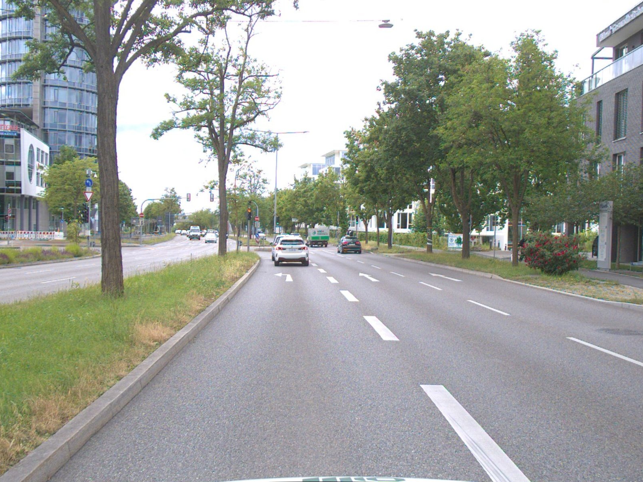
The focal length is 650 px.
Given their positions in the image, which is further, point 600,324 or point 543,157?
point 543,157

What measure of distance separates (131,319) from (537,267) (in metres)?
18.0

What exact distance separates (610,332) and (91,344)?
27.2 ft

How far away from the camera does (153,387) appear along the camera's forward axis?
656 cm

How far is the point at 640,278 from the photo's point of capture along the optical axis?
80.5 feet

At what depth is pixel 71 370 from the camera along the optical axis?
603 centimetres

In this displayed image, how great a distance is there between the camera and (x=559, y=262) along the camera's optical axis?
76.8 ft

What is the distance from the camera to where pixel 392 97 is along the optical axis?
115ft

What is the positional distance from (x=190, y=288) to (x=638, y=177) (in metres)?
24.1

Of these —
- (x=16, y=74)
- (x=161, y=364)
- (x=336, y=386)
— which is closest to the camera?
(x=336, y=386)

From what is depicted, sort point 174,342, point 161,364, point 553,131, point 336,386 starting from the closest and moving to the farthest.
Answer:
point 336,386 → point 161,364 → point 174,342 → point 553,131

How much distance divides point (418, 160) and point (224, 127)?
1016 centimetres

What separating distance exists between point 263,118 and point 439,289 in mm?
16832

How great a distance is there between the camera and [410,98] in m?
31.7

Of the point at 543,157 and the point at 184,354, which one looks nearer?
the point at 184,354

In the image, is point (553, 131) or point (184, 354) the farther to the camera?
point (553, 131)

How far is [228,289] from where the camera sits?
17244 millimetres

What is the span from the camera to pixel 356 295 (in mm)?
17547

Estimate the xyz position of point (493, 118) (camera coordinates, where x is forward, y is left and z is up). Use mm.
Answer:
(25431, -6727, 4592)

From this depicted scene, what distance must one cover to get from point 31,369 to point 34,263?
32111mm

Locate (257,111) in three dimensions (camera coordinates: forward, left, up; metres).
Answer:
(31.35, 3.09, 6.00)

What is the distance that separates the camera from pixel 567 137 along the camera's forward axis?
969 inches

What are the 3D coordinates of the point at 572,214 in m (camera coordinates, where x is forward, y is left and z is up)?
(34.71, -13.41, 1.37)
